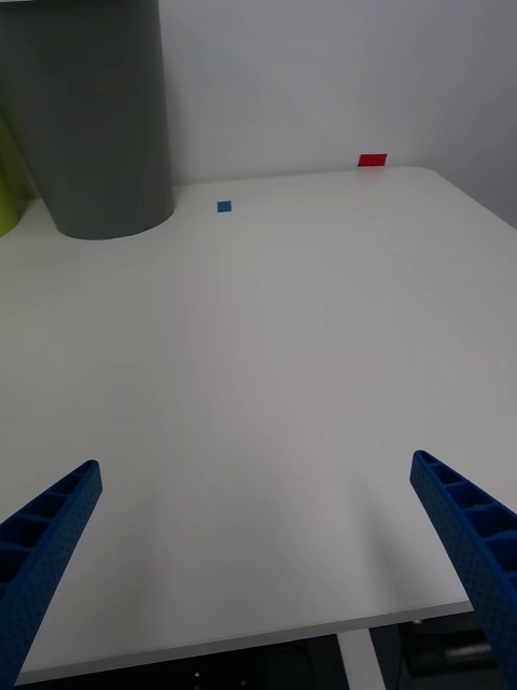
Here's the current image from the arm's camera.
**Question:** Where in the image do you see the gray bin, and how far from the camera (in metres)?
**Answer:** (96, 119), 0.39 m

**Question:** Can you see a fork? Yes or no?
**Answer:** No

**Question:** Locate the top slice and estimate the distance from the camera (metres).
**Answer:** Not found

